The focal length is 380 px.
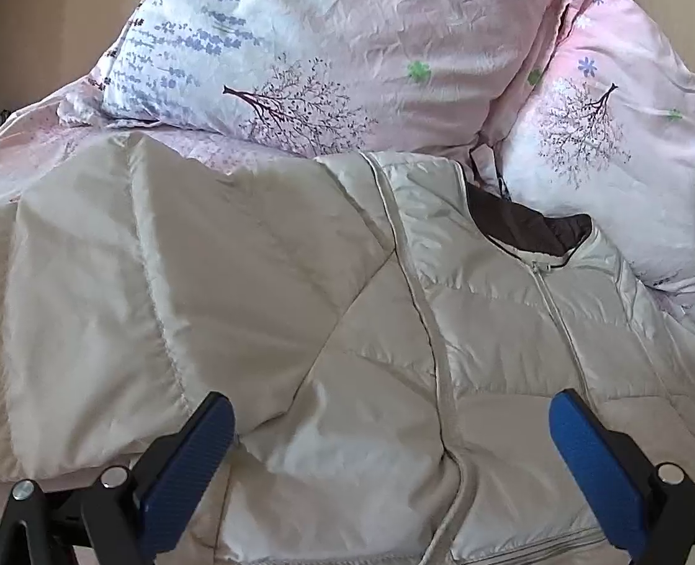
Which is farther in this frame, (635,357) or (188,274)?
(635,357)

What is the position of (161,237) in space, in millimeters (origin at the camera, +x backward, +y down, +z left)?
(-171, -22, 92)

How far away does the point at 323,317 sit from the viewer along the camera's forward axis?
21.0 cm

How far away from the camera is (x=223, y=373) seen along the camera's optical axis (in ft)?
0.493

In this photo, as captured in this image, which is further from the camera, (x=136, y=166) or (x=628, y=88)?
(x=628, y=88)

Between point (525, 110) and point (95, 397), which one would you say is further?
point (525, 110)

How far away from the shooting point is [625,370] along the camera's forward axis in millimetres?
275

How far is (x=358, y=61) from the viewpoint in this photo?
0.298 m

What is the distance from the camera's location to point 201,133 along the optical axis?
33.7cm

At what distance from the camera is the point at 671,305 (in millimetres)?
407

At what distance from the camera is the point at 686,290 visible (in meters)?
0.404

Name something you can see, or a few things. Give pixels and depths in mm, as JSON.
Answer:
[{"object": "beige quilted jacket", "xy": [332, 356], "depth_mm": 188}]

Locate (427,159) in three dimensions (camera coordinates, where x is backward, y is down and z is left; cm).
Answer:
(-33.6, -11.4, -7.2)

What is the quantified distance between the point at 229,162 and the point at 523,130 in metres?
0.321

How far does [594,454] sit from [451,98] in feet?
1.140

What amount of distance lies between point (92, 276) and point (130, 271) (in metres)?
0.021

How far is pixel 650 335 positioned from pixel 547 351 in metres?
0.196

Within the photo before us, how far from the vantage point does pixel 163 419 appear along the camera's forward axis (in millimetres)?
132
